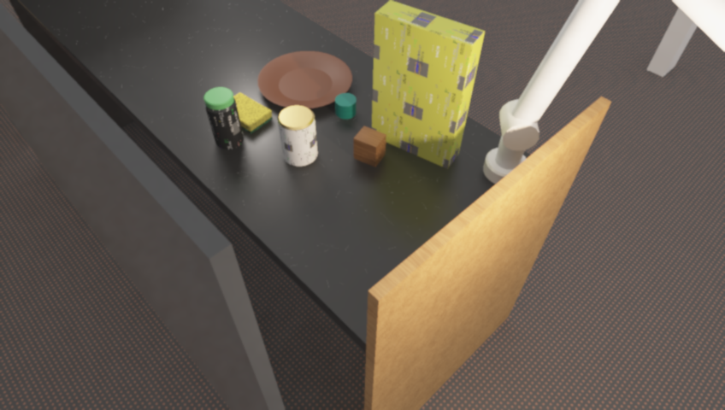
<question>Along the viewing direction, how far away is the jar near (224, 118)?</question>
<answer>1048 millimeters</answer>
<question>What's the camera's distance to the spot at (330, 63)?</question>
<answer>1303 millimeters</answer>
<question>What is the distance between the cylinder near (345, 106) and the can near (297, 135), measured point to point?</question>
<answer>188 millimeters</answer>
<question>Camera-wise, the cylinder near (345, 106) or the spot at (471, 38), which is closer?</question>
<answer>the spot at (471, 38)</answer>
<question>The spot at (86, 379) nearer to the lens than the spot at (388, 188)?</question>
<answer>no</answer>
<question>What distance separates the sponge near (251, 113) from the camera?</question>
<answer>1162 millimeters</answer>
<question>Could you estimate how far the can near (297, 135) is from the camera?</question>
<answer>1017 millimeters</answer>
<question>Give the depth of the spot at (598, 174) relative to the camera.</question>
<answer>1935 millimeters</answer>
